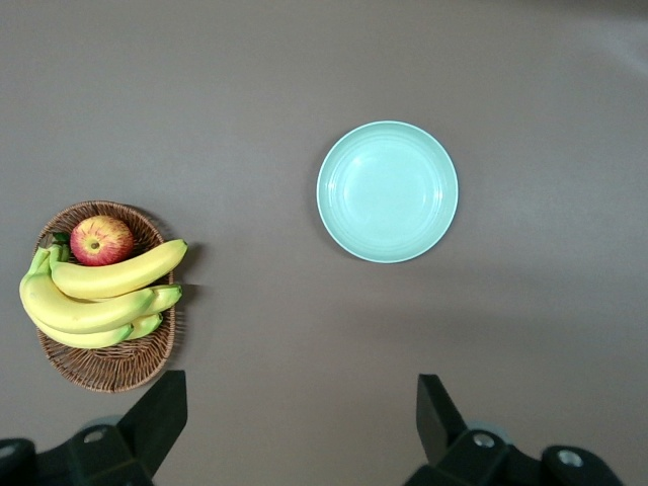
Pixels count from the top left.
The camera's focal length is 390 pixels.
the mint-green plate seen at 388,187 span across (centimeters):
20
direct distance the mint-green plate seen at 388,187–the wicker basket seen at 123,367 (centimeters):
48
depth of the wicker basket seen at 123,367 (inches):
23
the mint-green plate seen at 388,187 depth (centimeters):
57
